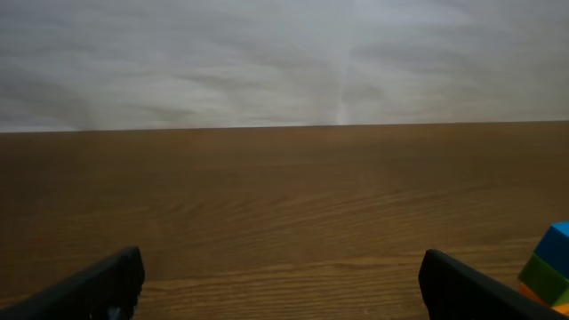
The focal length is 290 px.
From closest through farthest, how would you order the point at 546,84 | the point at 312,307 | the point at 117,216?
1. the point at 312,307
2. the point at 117,216
3. the point at 546,84

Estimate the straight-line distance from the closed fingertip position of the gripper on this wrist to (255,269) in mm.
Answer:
232

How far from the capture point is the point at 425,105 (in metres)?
0.69

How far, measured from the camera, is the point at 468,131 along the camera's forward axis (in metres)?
0.69

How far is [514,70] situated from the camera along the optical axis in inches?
26.79

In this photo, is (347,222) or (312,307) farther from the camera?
(347,222)

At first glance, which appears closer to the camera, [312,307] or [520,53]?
[312,307]

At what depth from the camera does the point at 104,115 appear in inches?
22.90

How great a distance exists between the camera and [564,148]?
2.064 feet

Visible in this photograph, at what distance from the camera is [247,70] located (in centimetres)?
58.3

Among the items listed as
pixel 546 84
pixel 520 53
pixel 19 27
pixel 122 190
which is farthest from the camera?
pixel 546 84

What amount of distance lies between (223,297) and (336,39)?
20.14 inches

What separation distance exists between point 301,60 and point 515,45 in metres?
0.49

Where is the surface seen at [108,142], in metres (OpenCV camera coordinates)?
(-0.327, -0.035, 0.554)

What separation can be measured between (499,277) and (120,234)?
44.0 cm

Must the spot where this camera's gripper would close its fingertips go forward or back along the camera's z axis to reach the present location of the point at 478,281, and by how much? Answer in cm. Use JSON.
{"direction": "back", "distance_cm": 2.3}

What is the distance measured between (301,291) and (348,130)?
1.460ft

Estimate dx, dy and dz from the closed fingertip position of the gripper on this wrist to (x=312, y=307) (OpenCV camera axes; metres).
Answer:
(0.033, 0.106, 0.180)

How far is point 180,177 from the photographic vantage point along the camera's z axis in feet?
1.52

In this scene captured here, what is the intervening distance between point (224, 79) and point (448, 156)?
47.5cm

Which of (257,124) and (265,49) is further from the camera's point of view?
(257,124)

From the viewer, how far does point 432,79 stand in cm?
65.8

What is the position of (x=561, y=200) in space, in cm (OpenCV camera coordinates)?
(44.9, 6.3, 45.3)

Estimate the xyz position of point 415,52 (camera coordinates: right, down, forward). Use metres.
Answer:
(0.298, -0.233, 0.620)

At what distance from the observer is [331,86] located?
630 millimetres

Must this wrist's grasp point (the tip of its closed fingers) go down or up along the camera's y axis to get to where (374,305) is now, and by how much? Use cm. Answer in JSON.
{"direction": "down", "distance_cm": 10.6}

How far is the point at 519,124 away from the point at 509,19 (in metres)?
0.29
